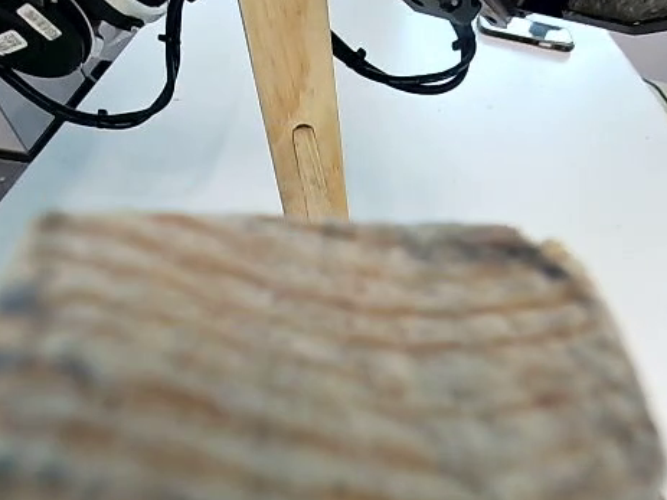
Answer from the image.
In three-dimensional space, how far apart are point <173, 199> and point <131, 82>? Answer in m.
0.194 meters
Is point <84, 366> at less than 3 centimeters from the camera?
No.
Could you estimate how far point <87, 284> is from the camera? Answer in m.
Point <87, 284> sits about 0.093 meters away.
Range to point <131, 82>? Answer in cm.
I'd say 48.4 centimeters.
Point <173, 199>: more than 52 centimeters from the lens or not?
No.
